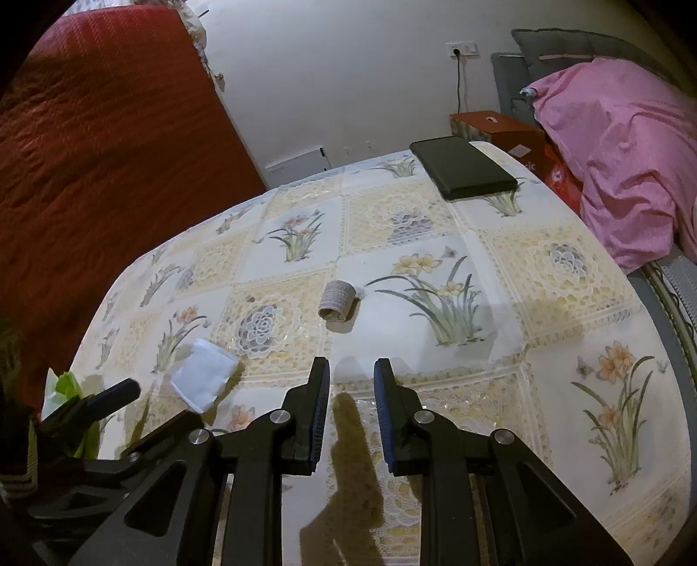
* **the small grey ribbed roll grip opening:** 1.9 centimeters
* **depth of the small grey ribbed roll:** 16.7 centimeters
